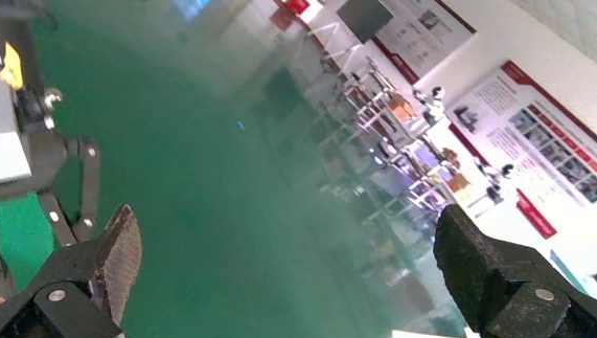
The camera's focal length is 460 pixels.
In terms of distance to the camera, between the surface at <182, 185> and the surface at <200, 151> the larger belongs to the surface at <200, 151>.
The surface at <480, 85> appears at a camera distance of 7.77 m.
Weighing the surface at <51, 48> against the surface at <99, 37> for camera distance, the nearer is the surface at <51, 48>.
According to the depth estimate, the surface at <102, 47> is 2.62 m from the camera.
